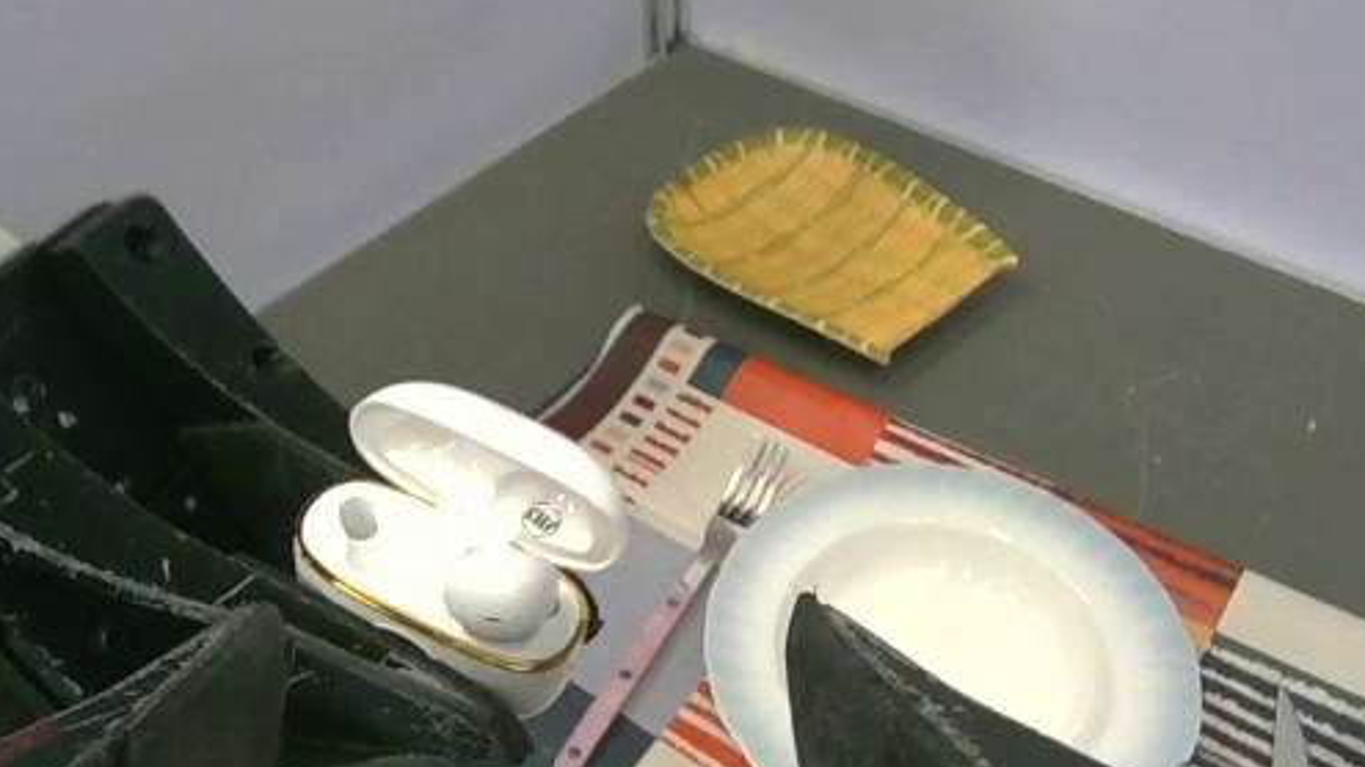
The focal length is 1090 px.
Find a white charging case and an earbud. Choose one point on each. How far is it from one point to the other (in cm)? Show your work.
White charging case: pixel (470, 470), depth ≈ 19.1 cm
Earbud: pixel (500, 594), depth ≈ 17.4 cm
Difference in the image plane ≈ 2.1 cm
Depth difference = 19.1 - 17.4 = 1.7 cm
Total distance = √(difference in the image plane² + depth difference²) = √(2.1² + 1.7²) = 2.7 cm
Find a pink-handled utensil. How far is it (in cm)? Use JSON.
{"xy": [759, 478], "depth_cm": 58.9}
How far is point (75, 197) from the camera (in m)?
0.66
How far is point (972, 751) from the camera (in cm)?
9.4
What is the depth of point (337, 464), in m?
0.20
